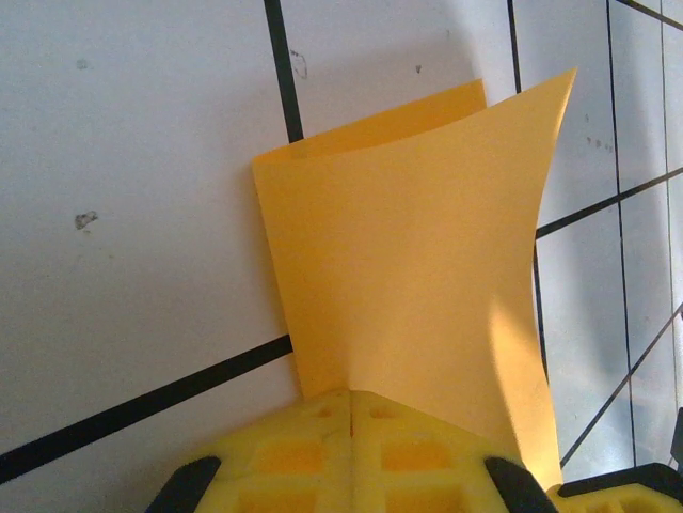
**Question:** How much farther than the surface at x=403, y=238 is the surface at x=662, y=156 from the camera, in cm? No need to be exact. Tell me briefly.
**Answer:** 17 cm more distance.

**Question:** Checking: how far is the surface at x=144, y=490 from my camera right now, in cm? No need to be exact. Tell me briefly.
**Answer:** Approximately 7 cm.

**Question:** Find the depth of the surface at x=232, y=104. I need it in cm. No need to be exact. Tell me briefly.
**Answer:** The depth is 8 cm.

